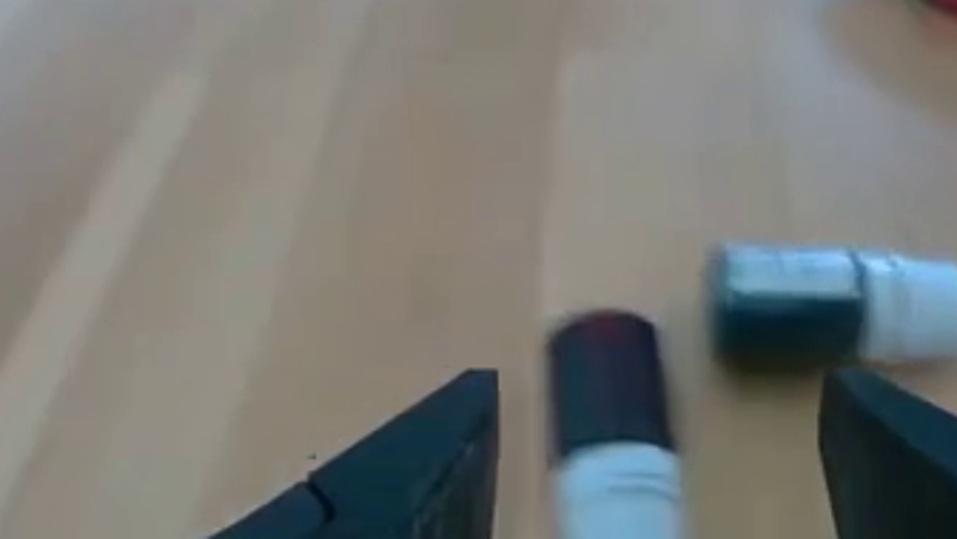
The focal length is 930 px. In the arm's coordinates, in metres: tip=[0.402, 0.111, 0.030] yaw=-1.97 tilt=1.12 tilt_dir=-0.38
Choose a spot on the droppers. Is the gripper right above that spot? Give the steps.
Droppers: pixel (616, 443)
Where the gripper would land: (634, 492)
Gap right in the picture ≈ -0.002 m
Gap up in the picture ≈ 0.008 m
Picture right, in the arm's axes = (cos(yaw), sin(yaw)) = (cos(-1.97), sin(-1.97)) = (-0.389, -0.921)
Picture up, in the arm's axes = (-sin(yaw), cos(yaw)) = (0.921, -0.389)
Move = gap right × picture right + gap up × picture up = -0.002 × (-0.389, -0.921) + 0.008 × (0.921, -0.389) = (0.008, -0.001) m
New position = tip + move = (0.402, 0.111) + (0.008, -0.001) = (0.410, 0.110) m
Distance to move = √(0.008² + (-0.001)²) = 0.008 m
Lined up (within 0.02 m)? 0.008 < 0.02, so yes
